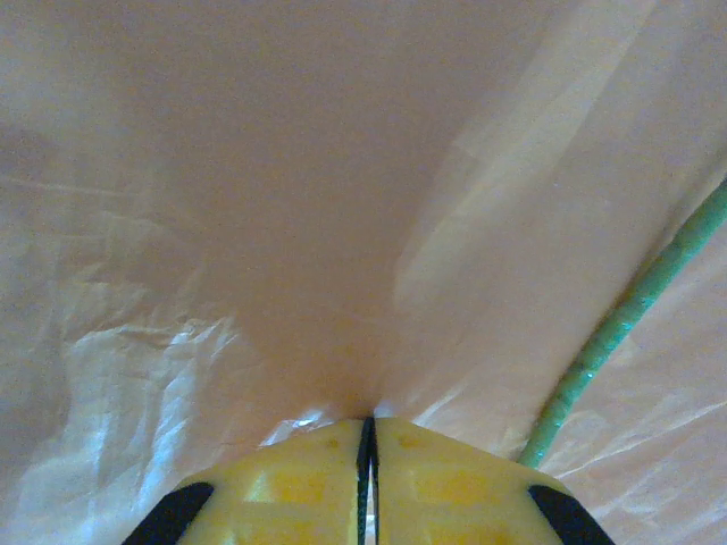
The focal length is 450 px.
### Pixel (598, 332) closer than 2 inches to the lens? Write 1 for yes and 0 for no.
0

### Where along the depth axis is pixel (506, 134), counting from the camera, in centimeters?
6.8 centimeters

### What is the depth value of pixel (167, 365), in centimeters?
7.2 centimeters

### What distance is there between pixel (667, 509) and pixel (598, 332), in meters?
0.108 meters

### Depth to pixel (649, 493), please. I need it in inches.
5.8 inches

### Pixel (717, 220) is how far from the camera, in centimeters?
8.8 centimeters

